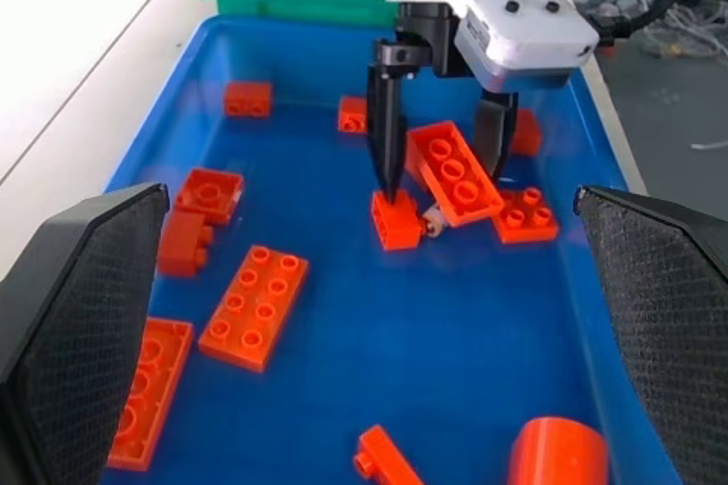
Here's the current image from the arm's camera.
Prompt: the long orange brick at (454, 172) how wide
Response: Roughly 31 millimetres.

Prompt: In this image, is the small orange brick at (399, 223) narrower than 52 millimetres? Return a boolean.
Response: True

Prompt: So how far is the small orange brick at (399, 223) from the long orange brick at (454, 172)?
Response: Around 42 millimetres.

Prompt: From this vantage point, how far off is the small orange brick at (399, 223)?
Response: 301 millimetres.

Prompt: Find the depth of the long orange brick at (454, 172).
Response: It's 315 millimetres away.

